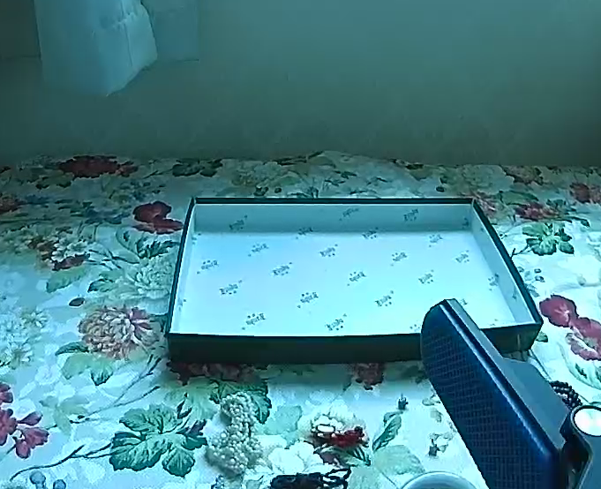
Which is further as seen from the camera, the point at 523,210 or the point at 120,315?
the point at 523,210

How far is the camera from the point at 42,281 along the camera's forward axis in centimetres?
51.2

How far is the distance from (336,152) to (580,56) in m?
0.461

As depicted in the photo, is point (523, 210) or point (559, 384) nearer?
point (559, 384)

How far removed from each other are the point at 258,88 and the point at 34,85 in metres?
0.349

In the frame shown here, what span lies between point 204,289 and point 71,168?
0.354 m

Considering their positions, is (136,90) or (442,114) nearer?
(136,90)

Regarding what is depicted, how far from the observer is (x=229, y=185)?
72.6cm

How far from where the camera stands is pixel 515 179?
0.780 meters

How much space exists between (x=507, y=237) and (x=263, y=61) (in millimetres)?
423

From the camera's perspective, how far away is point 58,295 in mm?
499

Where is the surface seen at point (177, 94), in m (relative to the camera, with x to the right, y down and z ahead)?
(-0.181, -0.224, 0.774)

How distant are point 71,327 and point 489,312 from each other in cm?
39.9

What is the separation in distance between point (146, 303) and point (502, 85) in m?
0.647

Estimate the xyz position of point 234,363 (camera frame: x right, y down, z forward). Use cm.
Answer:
(-5.3, 10.2, 45.5)

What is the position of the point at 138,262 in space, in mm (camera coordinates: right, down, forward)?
(-169, 21, 553)

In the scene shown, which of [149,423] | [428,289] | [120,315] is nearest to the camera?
[149,423]

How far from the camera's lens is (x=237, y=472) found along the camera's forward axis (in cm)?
36.6

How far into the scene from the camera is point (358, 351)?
455 mm

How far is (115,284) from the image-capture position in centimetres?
52.2

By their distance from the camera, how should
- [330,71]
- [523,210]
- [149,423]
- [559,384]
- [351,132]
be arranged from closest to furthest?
1. [149,423]
2. [559,384]
3. [523,210]
4. [330,71]
5. [351,132]

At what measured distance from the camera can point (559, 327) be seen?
0.504 meters

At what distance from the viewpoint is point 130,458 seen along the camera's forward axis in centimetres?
36.7
